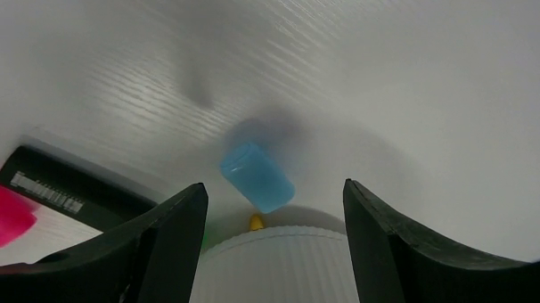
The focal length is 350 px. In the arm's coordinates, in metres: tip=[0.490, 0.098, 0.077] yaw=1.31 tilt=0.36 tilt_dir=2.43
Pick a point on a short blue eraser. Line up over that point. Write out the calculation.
Short blue eraser: pixel (248, 167)
Going straight down, the gripper lands at: (263, 134)
Offset right in the image ≈ -0.010 m
Offset up in the image ≈ -0.011 m
Image right, in the arm's axes = (cos(yaw), sin(yaw)) = (cos(1.31), sin(1.31)) = (0.258, 0.966)
Image up, in the arm's axes = (-sin(yaw), cos(yaw)) = (-0.966, 0.258)
Move = offset right * image right + offset up * image up = -0.010 * (0.258, 0.966) + (-0.011) * (-0.966, 0.258) = (0.008, -0.012) m
Goal = tip + move = (0.490, 0.098) + (0.008, -0.012) = (0.498, 0.086) m
Length of the move = sqrt(0.008^2 + (-0.012)^2) = 0.014 m
Lined up already (within 0.02 m)? 0.014 < 0.02, so yes
